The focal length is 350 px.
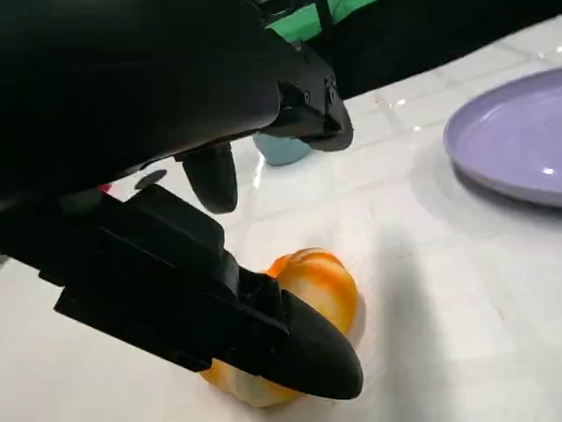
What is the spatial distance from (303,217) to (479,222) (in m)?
0.146

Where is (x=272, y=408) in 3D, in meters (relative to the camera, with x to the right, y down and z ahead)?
(-0.007, 0.107, 0.187)

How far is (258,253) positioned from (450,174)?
179 mm

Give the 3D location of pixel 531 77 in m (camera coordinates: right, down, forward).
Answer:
(0.225, -0.124, 0.313)

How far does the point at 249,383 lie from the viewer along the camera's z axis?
172 mm

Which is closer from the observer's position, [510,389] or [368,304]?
[510,389]

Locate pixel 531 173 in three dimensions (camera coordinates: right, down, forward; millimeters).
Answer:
(181, -29, 252)

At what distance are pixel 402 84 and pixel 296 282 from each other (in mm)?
426

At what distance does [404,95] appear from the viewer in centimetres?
47.4

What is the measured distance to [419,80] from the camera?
1.632ft

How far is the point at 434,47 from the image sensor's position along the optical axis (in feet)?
2.295

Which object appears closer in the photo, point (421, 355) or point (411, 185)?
point (421, 355)

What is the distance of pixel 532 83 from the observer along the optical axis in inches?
12.33

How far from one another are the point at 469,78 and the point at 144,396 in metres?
0.490

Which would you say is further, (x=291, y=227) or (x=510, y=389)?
(x=291, y=227)

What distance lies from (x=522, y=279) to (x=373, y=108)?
336 mm

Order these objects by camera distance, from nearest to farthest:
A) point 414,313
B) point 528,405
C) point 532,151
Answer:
1. point 528,405
2. point 414,313
3. point 532,151

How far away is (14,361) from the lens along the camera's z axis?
1.015 ft

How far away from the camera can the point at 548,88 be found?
1.017 feet

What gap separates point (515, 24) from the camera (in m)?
0.650

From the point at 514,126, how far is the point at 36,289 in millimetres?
538

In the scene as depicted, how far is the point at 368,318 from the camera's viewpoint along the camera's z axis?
0.692 feet

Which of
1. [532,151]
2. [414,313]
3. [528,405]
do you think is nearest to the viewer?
[528,405]
